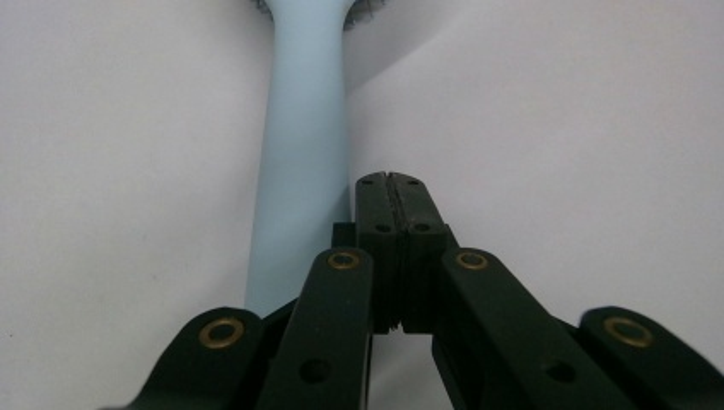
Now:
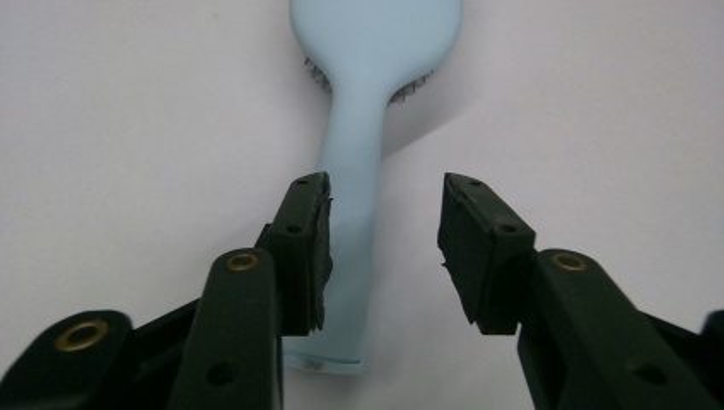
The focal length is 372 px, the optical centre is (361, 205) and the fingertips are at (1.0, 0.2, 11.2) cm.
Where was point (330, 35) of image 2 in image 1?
out of view
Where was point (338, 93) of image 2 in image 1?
[281, 27]
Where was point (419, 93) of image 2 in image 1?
[390, 5]
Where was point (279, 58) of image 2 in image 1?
out of view
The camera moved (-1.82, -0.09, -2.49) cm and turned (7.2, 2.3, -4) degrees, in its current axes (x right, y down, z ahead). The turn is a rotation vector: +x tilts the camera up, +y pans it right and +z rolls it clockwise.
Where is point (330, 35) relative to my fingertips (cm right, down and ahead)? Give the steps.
Same point in image 1: out of view, so can't triangulate
Depth by eye ~ 14.5 cm
Right of the camera = (x - centre x) * depth / focal length = (330 - 361) * 14.5 / 372 = -1.2 cm
Down from the camera = (y - centre y) * depth / focal length = (35 - 205) * 14.5 / 372 = -6.6 cm
From the fingertips = (right, down, depth) - fingertips = (-1.2, -6.6, 14.5) - (1.0, 0.2, 11.2) = (-2.2, -6.8, 3.3) cm
Between the fingers? no
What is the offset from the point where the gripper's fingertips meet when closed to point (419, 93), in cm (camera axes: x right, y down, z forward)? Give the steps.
Same point in image 1: (390, 5)
Lens distortion: small
Without the rotation = (390, 5) rotated by (-7.2, -2.3, 4) degrees = (385, 64)
Shift in x = 385 - 419 = -34 px
Pixels from centre = 385 - 361 = 24 px
Depth = (focal length * move right - pixels from centre * move ahead) / shift = (372 * (-1.82) - 24 * (-2.49)) / (-34) = (-677.04 - (-59.76)) / (-34) = -617.28 / (-34) = 18.2 cm
Right of the camera = (x - centre x) * depth / focal length = (419 - 361) * 18.2 / 372 = 2.8 cm
Down from the camera = (y - centre y) * depth / focal length = (93 - 205) * 18.2 / 372 = -5.5 cm
From the fingertips = (right, down, depth) - fingertips = (2.8, -5.5, 18.2) - (1.0, 0.2, 11.2) = (1.8, -5.7, 7.0) cm
Between the fingers? no
